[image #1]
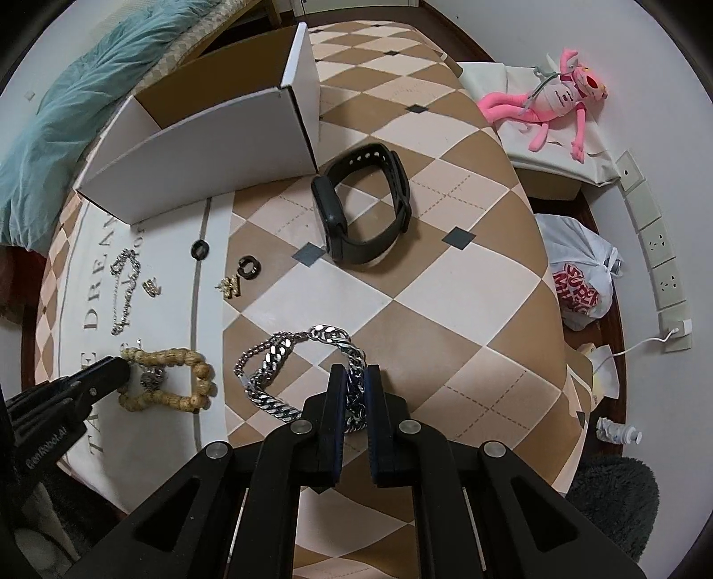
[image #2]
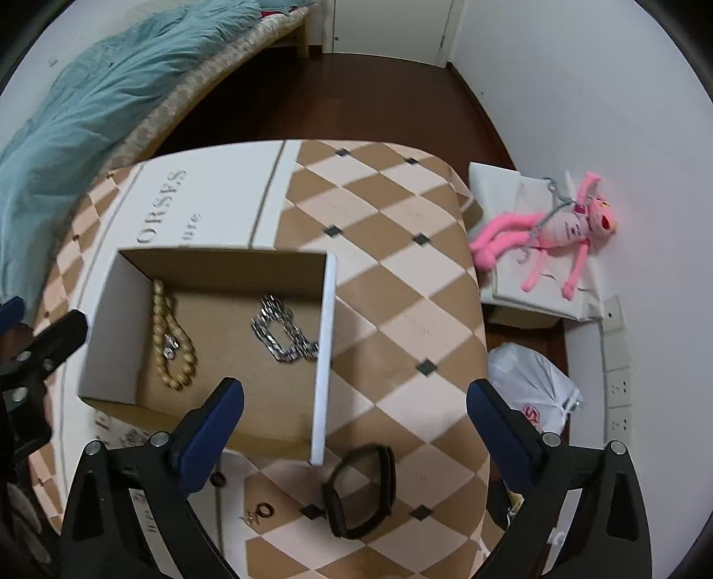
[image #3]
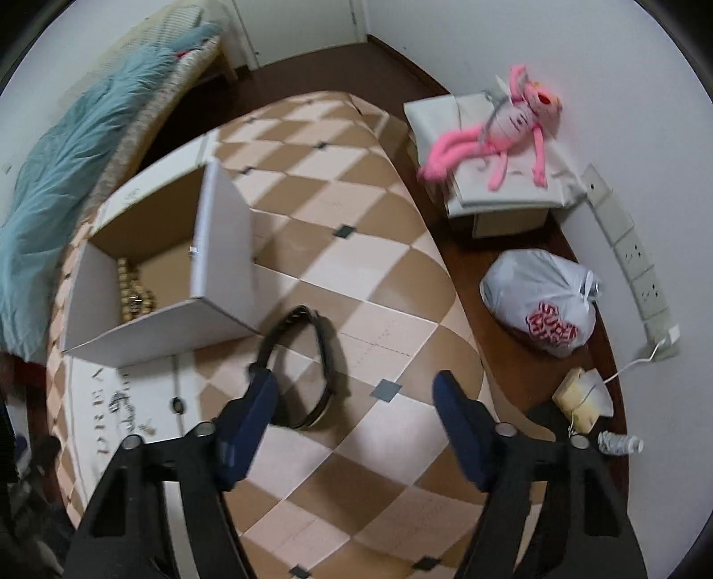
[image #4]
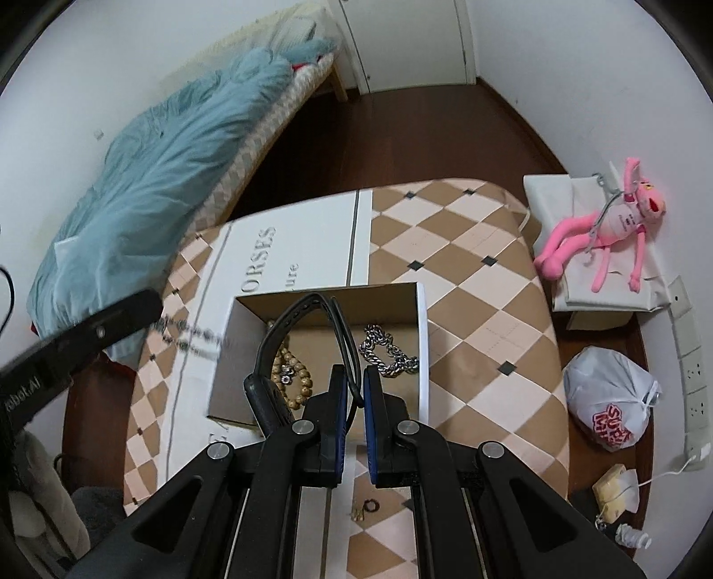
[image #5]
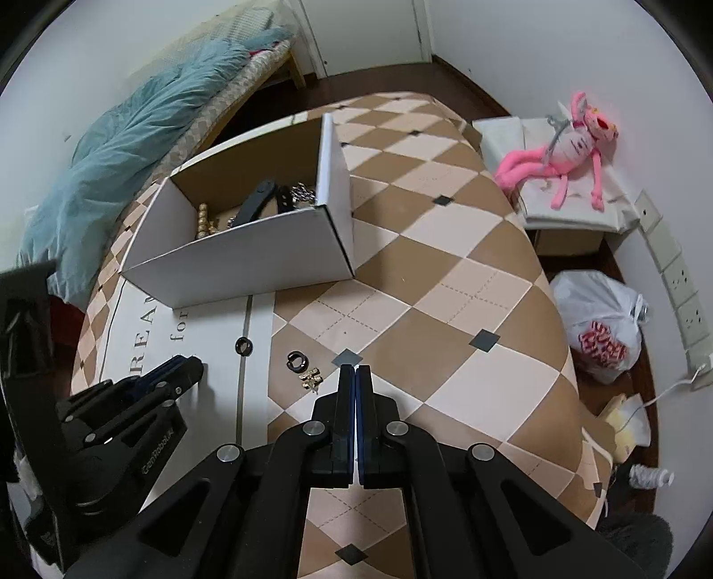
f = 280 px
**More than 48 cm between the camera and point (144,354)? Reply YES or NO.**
NO

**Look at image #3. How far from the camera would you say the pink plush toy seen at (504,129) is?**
47.3 cm

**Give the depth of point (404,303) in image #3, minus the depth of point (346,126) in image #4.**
-123.6 cm

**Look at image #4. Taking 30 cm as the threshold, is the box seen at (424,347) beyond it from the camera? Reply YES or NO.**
NO

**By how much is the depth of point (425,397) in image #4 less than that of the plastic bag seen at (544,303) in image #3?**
27.0 cm

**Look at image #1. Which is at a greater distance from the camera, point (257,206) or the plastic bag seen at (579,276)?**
The plastic bag seen at (579,276)

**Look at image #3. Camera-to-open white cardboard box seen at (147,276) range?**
21.6 cm

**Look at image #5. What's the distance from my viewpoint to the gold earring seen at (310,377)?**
16.1 cm

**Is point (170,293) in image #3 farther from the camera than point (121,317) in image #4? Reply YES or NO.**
YES

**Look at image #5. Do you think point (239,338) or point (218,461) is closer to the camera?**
Point (218,461)

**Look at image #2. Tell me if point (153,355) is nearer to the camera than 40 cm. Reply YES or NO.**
YES

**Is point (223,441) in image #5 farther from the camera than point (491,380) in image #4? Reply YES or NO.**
NO

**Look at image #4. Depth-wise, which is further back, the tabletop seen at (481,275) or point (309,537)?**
The tabletop seen at (481,275)

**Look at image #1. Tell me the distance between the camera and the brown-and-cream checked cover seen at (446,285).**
13.1 cm

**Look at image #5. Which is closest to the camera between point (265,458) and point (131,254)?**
Point (265,458)

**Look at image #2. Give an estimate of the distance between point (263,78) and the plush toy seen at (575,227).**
171.0 cm

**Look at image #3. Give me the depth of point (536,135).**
43.5 cm

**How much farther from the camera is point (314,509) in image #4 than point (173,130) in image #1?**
9.6 cm

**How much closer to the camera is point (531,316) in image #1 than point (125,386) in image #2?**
4.4 cm

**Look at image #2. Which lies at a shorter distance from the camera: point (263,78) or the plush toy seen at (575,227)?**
The plush toy seen at (575,227)

